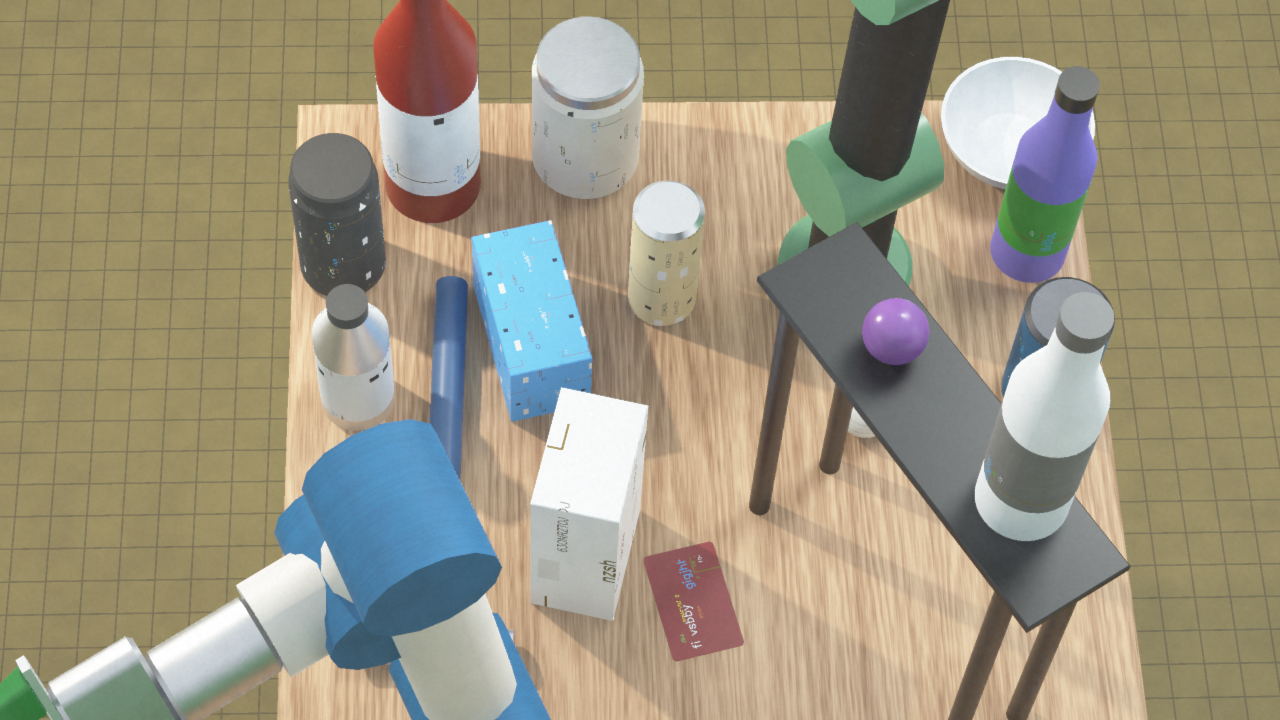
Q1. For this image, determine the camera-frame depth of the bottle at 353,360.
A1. Approximately 2.0 m.

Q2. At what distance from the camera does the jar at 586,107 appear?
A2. Approximately 2.1 m.

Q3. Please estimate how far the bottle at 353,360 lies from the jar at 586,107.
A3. Approximately 0.3 m.

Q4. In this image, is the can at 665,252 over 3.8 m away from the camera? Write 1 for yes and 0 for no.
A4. 0

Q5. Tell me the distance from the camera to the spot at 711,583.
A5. Approximately 2.0 m.

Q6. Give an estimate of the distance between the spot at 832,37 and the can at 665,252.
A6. Approximately 1.2 m.

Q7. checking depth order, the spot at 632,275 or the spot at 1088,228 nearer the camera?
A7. The spot at 632,275.

